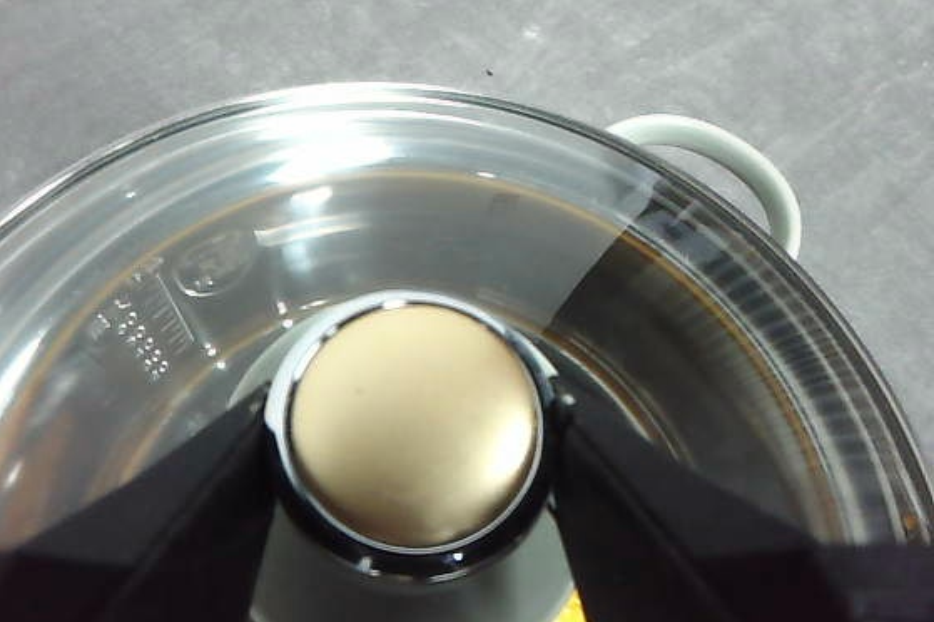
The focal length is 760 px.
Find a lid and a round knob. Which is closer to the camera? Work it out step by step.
Lid: at (104, 321), depth ≈ 20.2 cm
Round knob: at (416, 408), depth ≈ 10.9 cm
Comparison: 10.9 < 20.2
Answer: round knob
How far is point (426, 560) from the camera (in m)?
0.102
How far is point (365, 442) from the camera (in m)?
0.107
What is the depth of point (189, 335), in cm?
21.6
